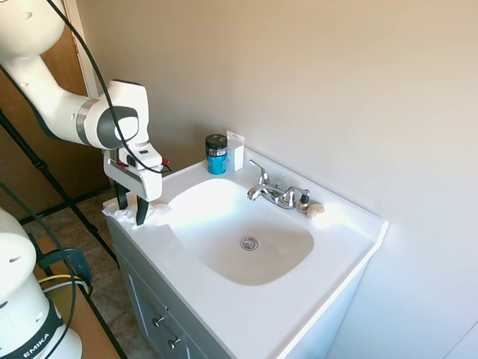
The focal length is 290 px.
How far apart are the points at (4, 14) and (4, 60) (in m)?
0.122
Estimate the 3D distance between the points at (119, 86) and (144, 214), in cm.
30.9
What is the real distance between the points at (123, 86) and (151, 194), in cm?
23.7
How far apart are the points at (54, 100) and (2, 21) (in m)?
0.219
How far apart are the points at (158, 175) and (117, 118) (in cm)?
16.5
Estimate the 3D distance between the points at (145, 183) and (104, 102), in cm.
18.8
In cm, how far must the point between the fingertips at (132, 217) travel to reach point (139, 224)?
4.9
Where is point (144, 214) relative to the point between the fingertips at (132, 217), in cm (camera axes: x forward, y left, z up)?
-4.1, -4.5, 1.3
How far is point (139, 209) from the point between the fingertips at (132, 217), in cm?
7.1
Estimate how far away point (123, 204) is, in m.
0.791
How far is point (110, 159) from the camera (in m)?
0.745
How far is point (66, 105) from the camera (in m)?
0.560
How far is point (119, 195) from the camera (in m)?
0.773
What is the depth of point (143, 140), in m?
0.674
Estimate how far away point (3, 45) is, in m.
0.393
